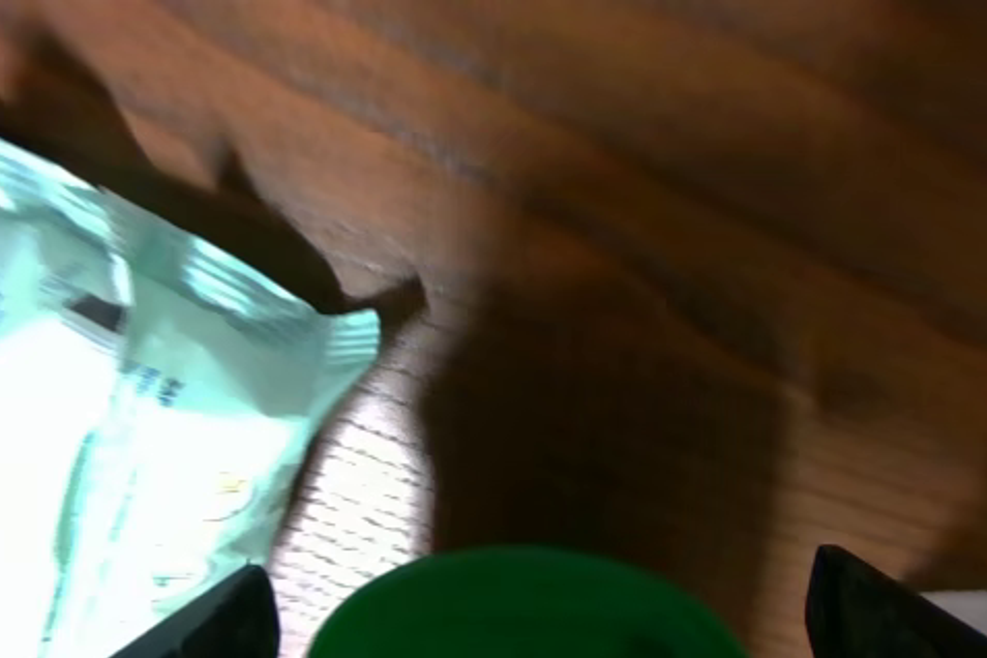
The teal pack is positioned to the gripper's left.
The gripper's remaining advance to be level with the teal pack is 1.7 centimetres.
